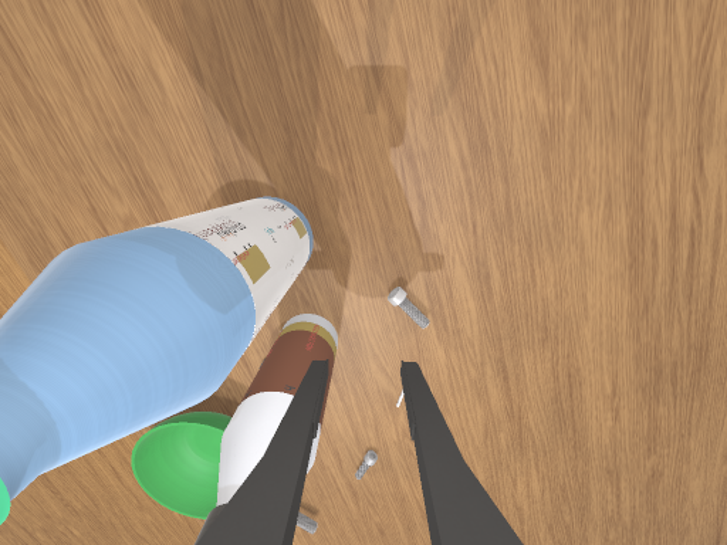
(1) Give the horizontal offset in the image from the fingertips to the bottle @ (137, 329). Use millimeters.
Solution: 61 mm left
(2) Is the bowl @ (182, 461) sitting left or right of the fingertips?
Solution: Left
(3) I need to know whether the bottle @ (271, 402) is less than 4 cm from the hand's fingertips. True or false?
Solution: False
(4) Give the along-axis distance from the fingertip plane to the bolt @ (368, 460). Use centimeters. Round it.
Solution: Approximately 13 cm
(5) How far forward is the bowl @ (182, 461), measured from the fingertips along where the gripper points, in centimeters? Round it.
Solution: Approximately 13 cm
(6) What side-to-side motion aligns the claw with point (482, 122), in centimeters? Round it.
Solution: 8 cm right
